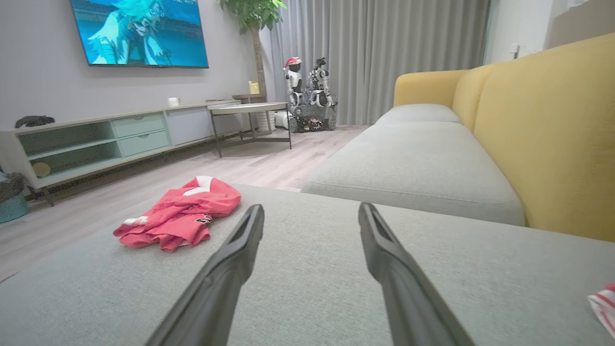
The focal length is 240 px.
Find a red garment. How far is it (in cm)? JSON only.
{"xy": [180, 216], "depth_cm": 39.8}
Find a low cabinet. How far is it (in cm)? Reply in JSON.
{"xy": [95, 140], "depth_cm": 177.3}
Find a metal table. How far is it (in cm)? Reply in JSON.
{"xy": [249, 110], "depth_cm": 218.7}
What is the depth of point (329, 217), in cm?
39.6
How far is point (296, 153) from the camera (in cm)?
231.5
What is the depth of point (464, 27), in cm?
280.4
